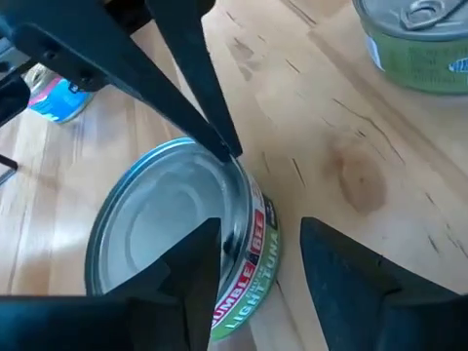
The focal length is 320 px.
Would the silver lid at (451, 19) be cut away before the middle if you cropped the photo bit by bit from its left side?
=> No.
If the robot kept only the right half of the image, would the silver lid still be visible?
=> Yes.
